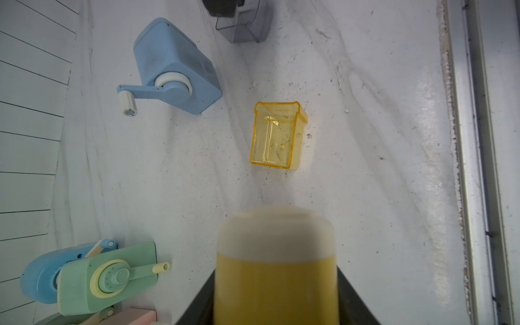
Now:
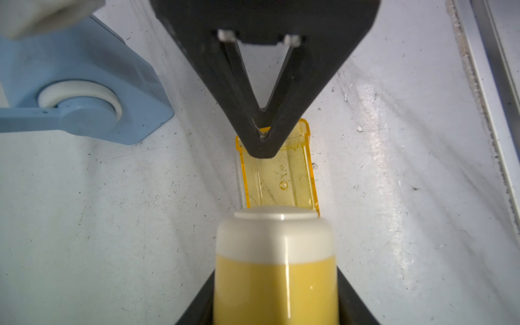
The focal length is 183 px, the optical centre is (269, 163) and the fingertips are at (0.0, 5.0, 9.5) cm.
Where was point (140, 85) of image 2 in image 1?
[203, 75]
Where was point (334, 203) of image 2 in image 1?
[319, 164]
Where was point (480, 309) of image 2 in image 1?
[415, 251]
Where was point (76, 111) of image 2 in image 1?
[171, 89]
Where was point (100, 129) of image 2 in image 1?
[180, 101]
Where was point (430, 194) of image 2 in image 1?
[392, 163]
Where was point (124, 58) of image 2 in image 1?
[195, 58]
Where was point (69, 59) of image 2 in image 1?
[171, 60]
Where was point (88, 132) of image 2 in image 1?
[174, 102]
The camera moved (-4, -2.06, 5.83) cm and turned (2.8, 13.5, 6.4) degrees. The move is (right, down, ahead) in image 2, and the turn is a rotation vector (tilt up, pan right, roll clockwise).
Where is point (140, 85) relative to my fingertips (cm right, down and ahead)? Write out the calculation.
Same point in image 1: (203, 75)
Lens distortion: small
Corrected for the turn = (203, 75) rotated by (-2.8, -13.5, -6.4) degrees = (140, 86)
Disparity in y = 86 − 85 = 1 px, too small to triangulate
Depth ≈ 12.6 cm
Right of the camera ≈ -8.9 cm
Down from the camera ≈ -5.0 cm
From the fingertips = (right, down, depth) − fingertips = (-8.9, -5.0, 12.6) − (0.0, 5.0, 9.5) = (-8.9, -10.0, 3.1) cm
Between the fingers? no
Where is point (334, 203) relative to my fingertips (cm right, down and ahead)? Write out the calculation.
Same point in image 1: (319, 164)
Lens distortion: small
Corrected for the turn = (319, 164) rotated by (-2.8, -13.5, -6.4) degrees = (275, 170)
Disparity in x = 275 − 334 = -59 px
Pixels from centre = 275 − 269 = 6 px
Depth = (focal length × move right − pixels from centre × move ahead) ÷ disparity = (183 × (-4) − 6 × 5.83) ÷ (-59) = (-732 − 34.98) ÷ (-59) = -766.98 ÷ (-59) = 13.0 cm
Right of the camera = (x − centre x) × depth ÷ focal length = (334 − 269) × 13.0 ÷ 183 = 4.6 cm
Down from the camera = (y − centre y) × depth ÷ focal length = (203 − 163) × 13.0 ÷ 183 = 2.8 cm
From the fingertips = (right, down, depth) − fingertips = (4.6, 2.8, 13.0) − (0.0, 5.0, 9.5) = (4.6, -2.2, 3.5) cm
Between the fingers? no
